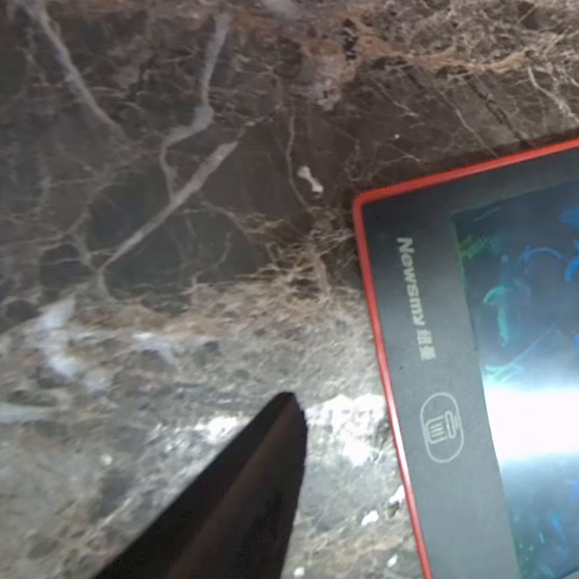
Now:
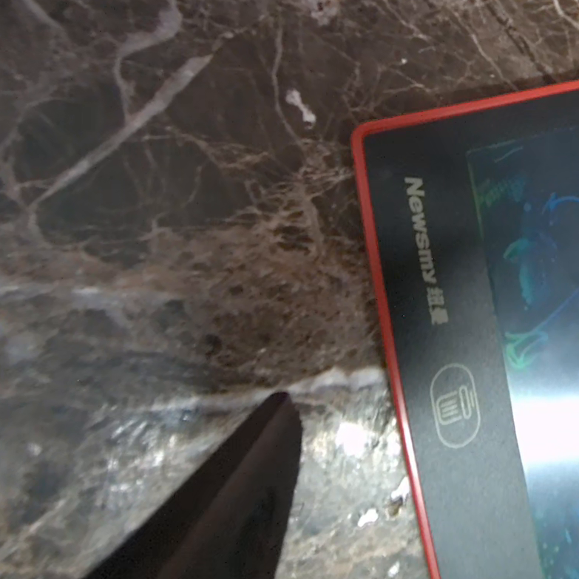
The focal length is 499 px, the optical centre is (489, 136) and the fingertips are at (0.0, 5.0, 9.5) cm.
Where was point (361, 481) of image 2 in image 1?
[364, 488]
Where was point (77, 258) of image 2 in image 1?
[135, 309]
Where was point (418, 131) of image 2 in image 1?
[409, 197]
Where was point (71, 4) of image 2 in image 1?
[126, 107]
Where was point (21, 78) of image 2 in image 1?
[89, 168]
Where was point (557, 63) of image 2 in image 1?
[533, 130]
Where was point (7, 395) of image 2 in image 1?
[85, 417]
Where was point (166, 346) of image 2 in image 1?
[205, 378]
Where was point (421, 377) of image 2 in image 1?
[413, 404]
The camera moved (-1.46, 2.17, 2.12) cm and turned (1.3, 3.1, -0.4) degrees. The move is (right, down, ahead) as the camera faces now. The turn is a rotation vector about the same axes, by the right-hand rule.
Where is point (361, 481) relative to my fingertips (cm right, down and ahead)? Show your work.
In image 1: (364, 488)
Lens distortion: small
Without the rotation = (364, 488) rotated by (-1.3, -3.1, 0.4) degrees = (330, 510)
Disparity in x = 330 - 361 = -31 px
Pixels from centre = 330 - 489 = -159 px
Depth = (focal length × move right - pixels from centre × move ahead) / disparity = (499 × (-1.46) - (-159) × 2.12) / (-31) = (-728.54 - (-337.08)) / (-31) = -391.46 / (-31) = 12.6 cm
Right of the camera ≈ -3.2 cm
Down from the camera ≈ 8.2 cm
Offset = (right, down, depth) - fingertips = (-3.2, 8.2, 12.6) - (0.0, 5.0, 9.5) = (-3.2, 3.2, 3.1) cm
Between the fingers? no
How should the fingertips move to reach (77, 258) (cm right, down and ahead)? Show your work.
In image 1: (135, 309)
Lens distortion: small, but non-square pixels can throw off triangulation
Depth ≈ 10.7 cm
Right of the camera = (x - centre x) × depth / focal length = (77 - 489) × 10.7 / 499 = -8.8 cm
Down from the camera = (y - centre y) × depth / focal length = (258 - 136) × 10.7 / 499 = 2.6 cm
Offset = (right, down, depth) - fingertips = (-8.8, 2.6, 10.7) - (0.0, 5.0, 9.5) = (-8.8, -2.4, 1.2) cm
Between the fingers? no
